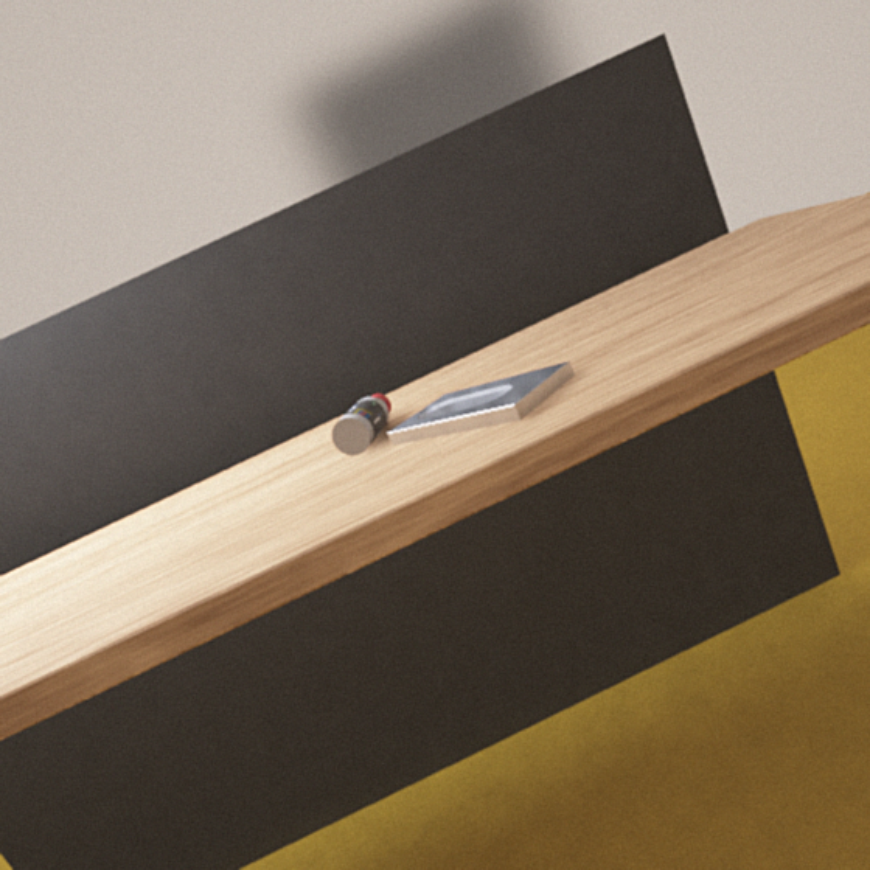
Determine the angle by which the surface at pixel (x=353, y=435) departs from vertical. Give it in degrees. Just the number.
0
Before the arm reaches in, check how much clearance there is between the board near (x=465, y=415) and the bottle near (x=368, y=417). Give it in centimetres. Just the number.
3.1
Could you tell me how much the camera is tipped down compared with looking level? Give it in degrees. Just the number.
13
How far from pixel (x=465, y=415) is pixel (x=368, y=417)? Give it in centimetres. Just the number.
15.6
